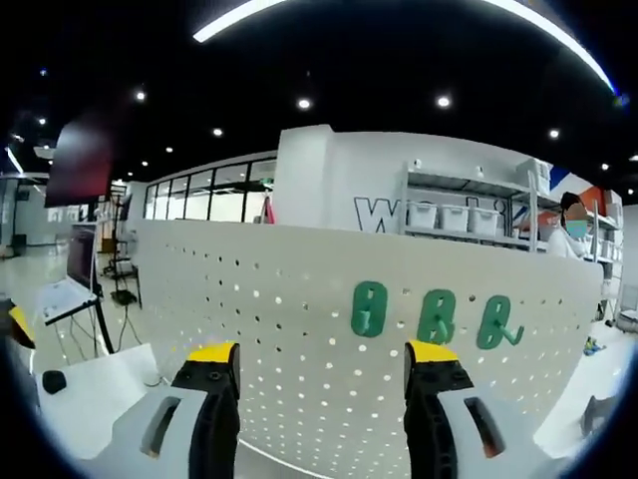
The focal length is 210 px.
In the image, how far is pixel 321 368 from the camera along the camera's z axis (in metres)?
0.166

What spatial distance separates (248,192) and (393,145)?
8.722 feet

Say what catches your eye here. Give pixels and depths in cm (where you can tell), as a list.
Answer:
- laptop [60, 299]
- board [299, 299]: 17.0 cm

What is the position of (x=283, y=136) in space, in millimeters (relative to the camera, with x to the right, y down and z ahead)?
(-545, -1563, 2650)

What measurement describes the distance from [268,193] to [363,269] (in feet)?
11.873

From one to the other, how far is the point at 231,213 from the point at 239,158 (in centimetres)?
118.2

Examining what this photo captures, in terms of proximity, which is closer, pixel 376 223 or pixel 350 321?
pixel 350 321

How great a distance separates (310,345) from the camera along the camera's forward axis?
169 mm

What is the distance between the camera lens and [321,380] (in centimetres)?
16.6

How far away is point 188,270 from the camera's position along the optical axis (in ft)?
0.746

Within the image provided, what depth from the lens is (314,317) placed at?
166 mm

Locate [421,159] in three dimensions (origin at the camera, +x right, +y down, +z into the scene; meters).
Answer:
(1.249, -1.111, 2.293)

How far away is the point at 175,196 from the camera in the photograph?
15.346 ft

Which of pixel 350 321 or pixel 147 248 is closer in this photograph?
pixel 350 321

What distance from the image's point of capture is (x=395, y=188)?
2.410m

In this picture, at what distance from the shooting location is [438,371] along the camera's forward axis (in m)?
0.069

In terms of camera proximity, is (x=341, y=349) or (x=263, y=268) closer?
(x=341, y=349)

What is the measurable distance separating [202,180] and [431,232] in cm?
482.5
